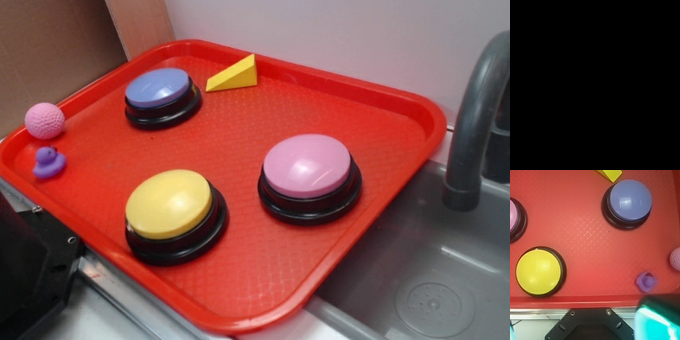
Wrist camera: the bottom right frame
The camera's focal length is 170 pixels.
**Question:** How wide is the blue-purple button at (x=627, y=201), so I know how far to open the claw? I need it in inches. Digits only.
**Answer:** 2.9

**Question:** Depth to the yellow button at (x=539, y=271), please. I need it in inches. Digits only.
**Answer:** 10.1

